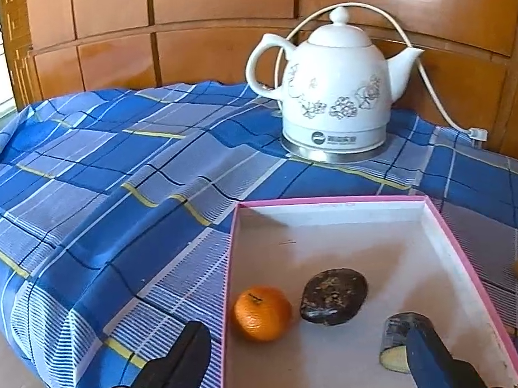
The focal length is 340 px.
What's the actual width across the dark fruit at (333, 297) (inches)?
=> 1.7 in.
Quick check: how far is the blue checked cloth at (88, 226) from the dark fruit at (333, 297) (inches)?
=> 10.6 in.
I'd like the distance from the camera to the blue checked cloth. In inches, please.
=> 12.3 in.
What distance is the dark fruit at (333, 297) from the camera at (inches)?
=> 9.1 in.
